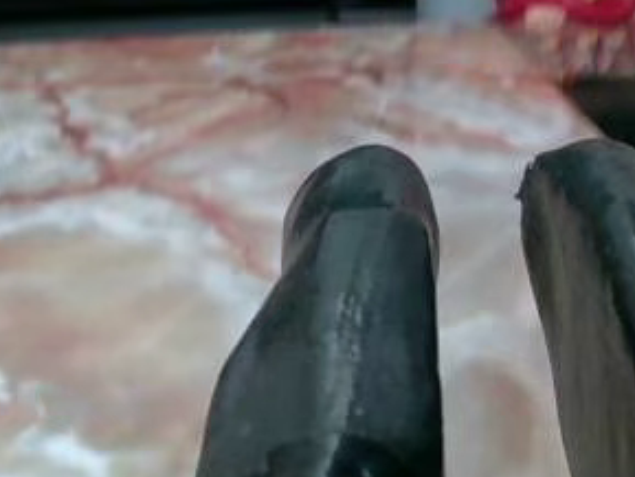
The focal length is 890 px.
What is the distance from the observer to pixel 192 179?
525 mm

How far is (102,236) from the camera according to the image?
1.515 feet

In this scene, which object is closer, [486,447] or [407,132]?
[486,447]

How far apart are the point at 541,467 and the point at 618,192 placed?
9.12 inches

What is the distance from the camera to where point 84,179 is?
1.749 feet

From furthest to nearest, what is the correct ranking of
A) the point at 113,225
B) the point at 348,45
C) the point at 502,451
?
1. the point at 348,45
2. the point at 113,225
3. the point at 502,451

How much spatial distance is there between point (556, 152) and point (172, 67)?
2.235 ft

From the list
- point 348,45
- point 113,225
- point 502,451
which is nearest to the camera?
point 502,451

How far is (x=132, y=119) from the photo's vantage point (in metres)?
0.626

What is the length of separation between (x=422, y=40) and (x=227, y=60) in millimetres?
179

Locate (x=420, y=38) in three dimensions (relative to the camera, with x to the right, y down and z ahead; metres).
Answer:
(0.094, -0.182, 0.799)

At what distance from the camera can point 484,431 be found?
0.310 meters

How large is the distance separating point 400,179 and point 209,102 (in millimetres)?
579

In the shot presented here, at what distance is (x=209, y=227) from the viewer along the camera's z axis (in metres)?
0.463

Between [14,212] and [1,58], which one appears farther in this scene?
[1,58]

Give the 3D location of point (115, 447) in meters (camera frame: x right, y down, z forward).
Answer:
(-0.069, 0.072, 0.313)

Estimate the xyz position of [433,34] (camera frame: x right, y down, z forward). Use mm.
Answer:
(108, -189, 814)

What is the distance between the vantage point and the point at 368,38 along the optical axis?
80.7 cm

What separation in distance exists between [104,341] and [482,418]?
0.158 metres

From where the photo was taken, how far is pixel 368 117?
1.995ft

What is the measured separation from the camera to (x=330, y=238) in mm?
77

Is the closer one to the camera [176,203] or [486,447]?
[486,447]
